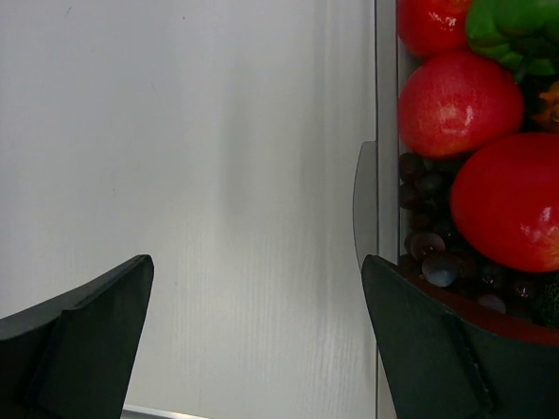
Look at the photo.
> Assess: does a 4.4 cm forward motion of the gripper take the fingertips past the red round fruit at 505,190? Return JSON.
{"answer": false}
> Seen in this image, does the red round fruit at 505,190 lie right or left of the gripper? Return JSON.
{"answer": "right"}
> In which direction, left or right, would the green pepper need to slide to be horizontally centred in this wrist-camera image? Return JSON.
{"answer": "left"}
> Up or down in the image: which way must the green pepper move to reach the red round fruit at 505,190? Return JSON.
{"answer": "down"}
